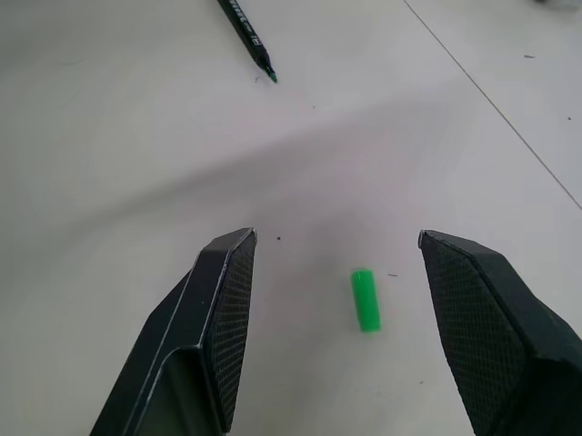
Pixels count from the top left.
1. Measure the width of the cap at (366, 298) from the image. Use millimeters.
About 12 mm, judging by the image.
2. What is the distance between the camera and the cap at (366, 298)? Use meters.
0.174 m or so.
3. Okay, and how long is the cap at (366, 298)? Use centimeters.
Probably 3.2 cm.
